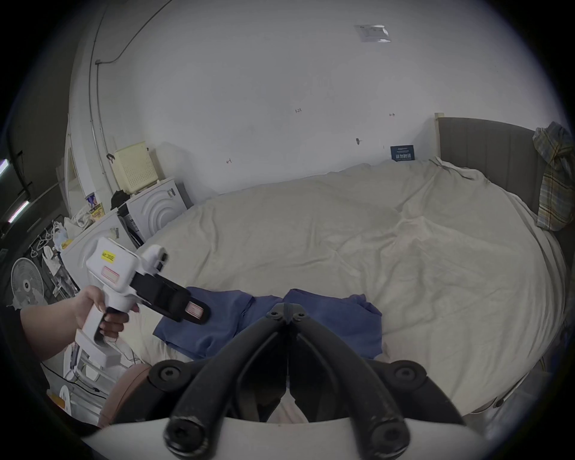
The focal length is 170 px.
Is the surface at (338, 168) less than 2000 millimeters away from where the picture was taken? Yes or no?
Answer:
Yes.
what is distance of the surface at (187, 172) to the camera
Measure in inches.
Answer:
55.6 inches.
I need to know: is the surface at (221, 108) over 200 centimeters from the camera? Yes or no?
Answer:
No.
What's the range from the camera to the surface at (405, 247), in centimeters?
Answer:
32.6 centimeters.
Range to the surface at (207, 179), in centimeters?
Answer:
140.1 centimeters.
